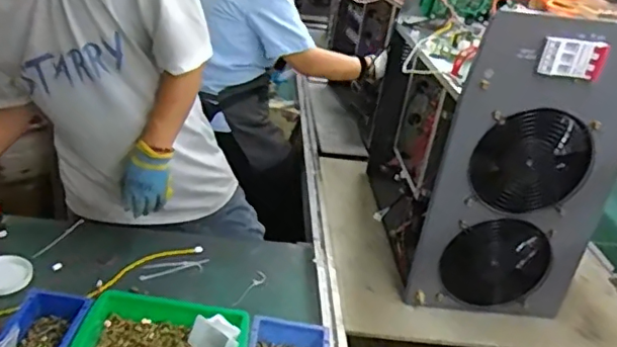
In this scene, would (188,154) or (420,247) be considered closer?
(420,247)

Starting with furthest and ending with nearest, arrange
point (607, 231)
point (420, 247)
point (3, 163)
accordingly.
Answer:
point (3, 163) > point (607, 231) > point (420, 247)

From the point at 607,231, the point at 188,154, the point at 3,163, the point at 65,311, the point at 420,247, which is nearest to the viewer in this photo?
the point at 65,311

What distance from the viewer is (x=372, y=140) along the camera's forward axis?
5.165 ft

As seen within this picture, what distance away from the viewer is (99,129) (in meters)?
1.201

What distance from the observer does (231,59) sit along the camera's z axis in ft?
5.156

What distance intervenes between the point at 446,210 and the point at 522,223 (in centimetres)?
15.1

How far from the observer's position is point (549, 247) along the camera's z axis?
3.663ft

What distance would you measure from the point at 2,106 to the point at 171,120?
0.426 meters

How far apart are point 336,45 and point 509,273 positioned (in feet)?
4.222

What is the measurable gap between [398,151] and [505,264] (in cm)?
33.8

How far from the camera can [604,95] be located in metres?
0.958

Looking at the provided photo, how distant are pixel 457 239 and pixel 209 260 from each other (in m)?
0.479

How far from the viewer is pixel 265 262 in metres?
1.177

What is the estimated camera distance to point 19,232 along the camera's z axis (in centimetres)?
114.5

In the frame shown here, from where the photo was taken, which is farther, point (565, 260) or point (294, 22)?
point (294, 22)

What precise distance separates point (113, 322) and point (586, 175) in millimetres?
822

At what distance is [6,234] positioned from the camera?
3.688ft

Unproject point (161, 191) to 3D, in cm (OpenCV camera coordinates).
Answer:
(-29.7, 3.6, 113.2)

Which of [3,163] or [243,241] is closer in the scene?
[243,241]

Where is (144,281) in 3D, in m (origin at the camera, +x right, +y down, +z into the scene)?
(-0.310, 0.202, 1.059)

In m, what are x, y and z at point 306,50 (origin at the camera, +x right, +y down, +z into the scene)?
(-0.009, -0.346, 1.617)

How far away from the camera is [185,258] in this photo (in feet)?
3.731
